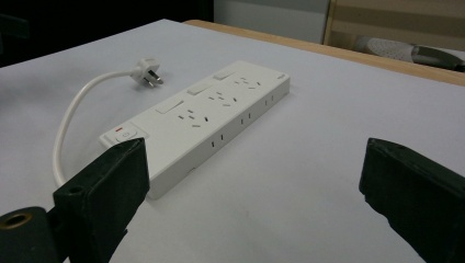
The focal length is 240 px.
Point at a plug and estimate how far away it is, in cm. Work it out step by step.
Position in the image: (144, 76)
Opposite edges: (145, 82), (153, 58)
Apparent span = √((153 - 145)² + (82 - 58)²) = 25 px
Physical span ≈ 3.6 cm
Distance = focal length · physical span / apparent span = 240 · 3.6 / 25 = 34.6 cm
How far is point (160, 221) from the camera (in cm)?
17.9
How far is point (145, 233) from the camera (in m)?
0.17
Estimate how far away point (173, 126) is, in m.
0.23
